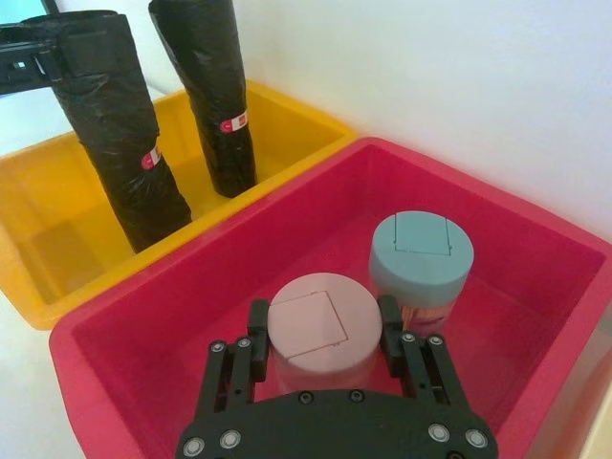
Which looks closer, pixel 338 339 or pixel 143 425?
pixel 338 339

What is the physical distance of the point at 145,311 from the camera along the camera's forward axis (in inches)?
7.89

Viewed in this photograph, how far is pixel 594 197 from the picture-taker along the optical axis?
8.25 inches

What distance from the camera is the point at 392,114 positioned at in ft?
0.90

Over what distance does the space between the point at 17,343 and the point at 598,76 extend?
1.225 feet

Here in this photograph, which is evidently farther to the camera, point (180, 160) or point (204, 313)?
point (180, 160)

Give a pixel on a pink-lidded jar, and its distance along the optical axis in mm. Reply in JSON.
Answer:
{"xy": [323, 330], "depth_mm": 155}

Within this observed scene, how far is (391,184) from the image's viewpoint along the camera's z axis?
0.896 ft

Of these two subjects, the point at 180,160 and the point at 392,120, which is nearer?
the point at 392,120

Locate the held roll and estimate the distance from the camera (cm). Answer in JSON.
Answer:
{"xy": [111, 115], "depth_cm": 20.4}

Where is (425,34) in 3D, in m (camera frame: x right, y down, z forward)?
(0.072, -0.120, 0.230)

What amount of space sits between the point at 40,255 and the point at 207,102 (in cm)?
17.7

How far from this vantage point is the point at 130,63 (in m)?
0.20

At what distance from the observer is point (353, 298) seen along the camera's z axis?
0.536 feet

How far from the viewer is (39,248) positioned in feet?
0.97

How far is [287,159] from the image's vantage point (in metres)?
0.35

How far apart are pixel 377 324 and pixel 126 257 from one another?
21.7cm

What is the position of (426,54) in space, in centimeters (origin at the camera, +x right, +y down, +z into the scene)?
(7.5, -11.1, 23.6)
